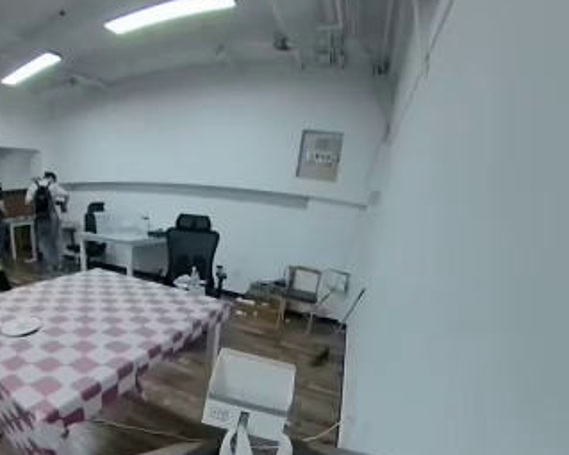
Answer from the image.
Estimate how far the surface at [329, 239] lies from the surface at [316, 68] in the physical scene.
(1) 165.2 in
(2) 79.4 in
(2)
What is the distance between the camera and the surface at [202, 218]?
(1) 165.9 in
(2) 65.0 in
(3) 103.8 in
(3)
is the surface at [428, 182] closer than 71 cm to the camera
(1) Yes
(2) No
(2)
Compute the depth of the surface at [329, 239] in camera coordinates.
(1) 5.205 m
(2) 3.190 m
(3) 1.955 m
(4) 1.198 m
(2)
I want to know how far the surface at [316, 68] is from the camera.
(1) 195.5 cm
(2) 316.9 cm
(2)
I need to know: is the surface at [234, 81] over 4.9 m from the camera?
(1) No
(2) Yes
(1)
